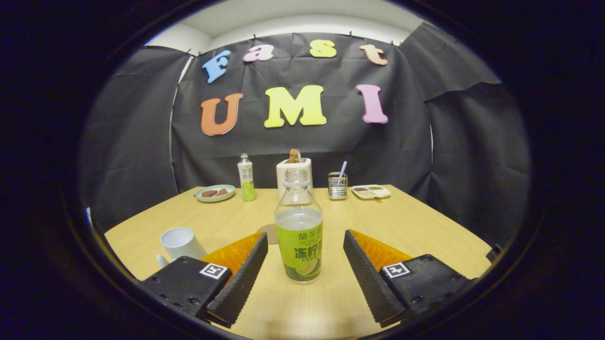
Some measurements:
How far away from the viewer does the table located at (416, 226) sit? Answer: Roughly 31.3 centimeters
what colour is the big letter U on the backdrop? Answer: orange-brown
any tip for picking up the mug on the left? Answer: Grip it gently and keep it upright in case there's something in it.
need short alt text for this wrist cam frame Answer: Gripper facing a bottle on a wooden table
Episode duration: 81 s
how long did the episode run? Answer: The episode ran for 81 s.
